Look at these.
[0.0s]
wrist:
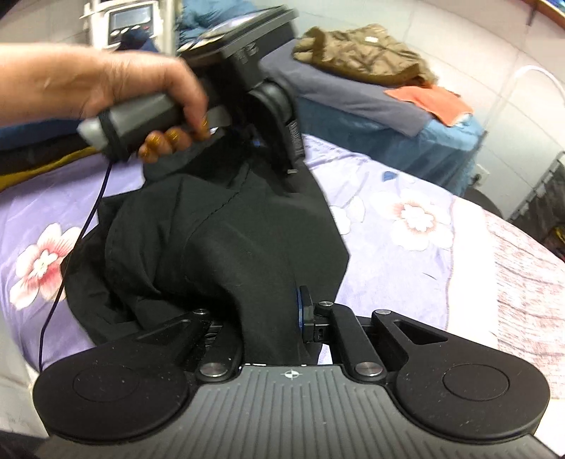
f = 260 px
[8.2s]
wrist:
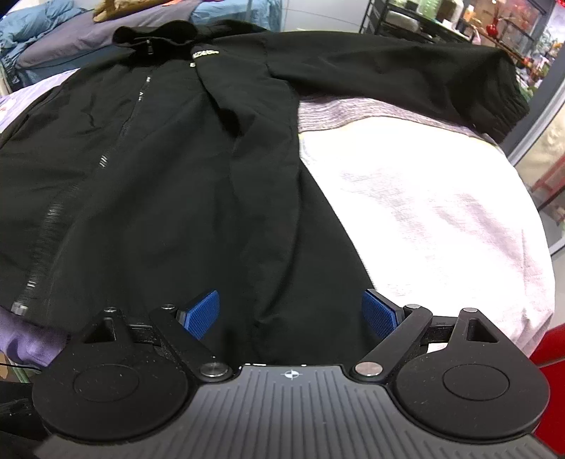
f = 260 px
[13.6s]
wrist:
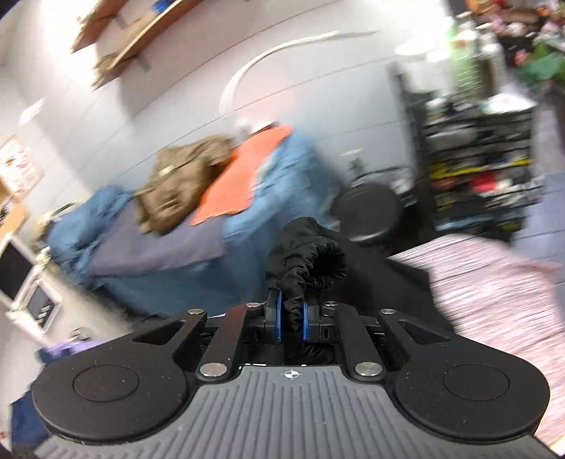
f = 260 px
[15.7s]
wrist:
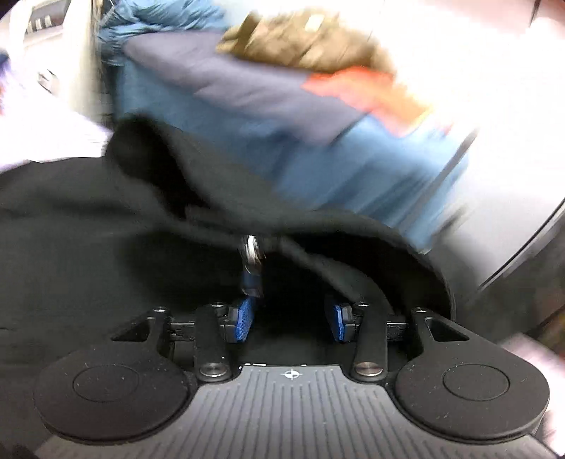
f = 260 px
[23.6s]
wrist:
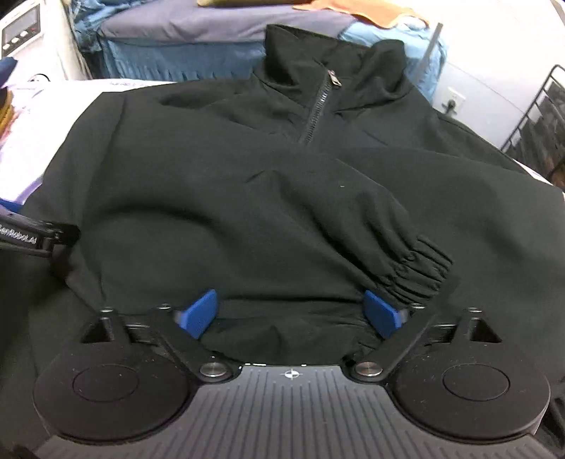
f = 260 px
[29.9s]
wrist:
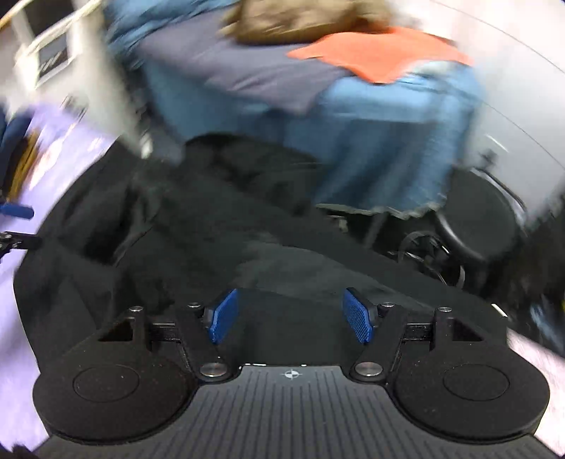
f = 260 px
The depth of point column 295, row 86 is 42.4 cm.
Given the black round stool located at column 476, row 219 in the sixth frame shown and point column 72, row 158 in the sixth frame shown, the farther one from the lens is the black round stool located at column 476, row 219 in the sixth frame shown.
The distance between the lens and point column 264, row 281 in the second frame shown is 18.5 cm.
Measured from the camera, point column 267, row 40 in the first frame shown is 16.2 cm away.
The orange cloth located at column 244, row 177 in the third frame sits 89.4 cm from the camera.
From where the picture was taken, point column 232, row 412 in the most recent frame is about 4.3 cm away.
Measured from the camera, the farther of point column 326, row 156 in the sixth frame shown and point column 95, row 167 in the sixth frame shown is point column 326, row 156 in the sixth frame shown.
